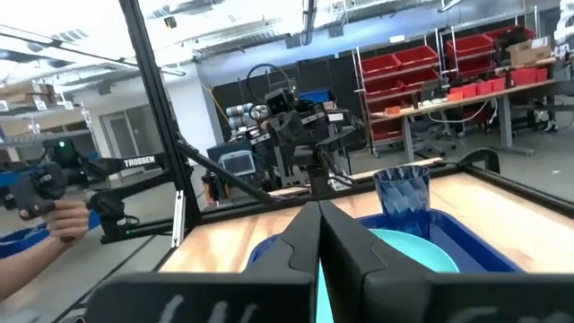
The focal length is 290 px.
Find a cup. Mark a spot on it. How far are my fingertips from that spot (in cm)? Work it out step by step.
Where the fingertips would meet: pixel (316, 212), depth ≈ 10.9 cm
Cup: pixel (401, 182), depth ≈ 44.8 cm
Ahead = object depth - fingertip depth = 44.8 - 10.9 = 33.9 cm
Right of the fingertips ≈ 16.5 cm
Down from the fingertips ≈ 1.2 cm
Distance = √(ahead² + right² + down²) = √(33.9² + 16.5² + 1.2²) = 37.7 cm
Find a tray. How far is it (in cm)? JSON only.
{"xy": [477, 257], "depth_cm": 38.5}
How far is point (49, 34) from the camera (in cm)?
353.4
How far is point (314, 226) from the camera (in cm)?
8.1
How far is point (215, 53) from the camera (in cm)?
471.5
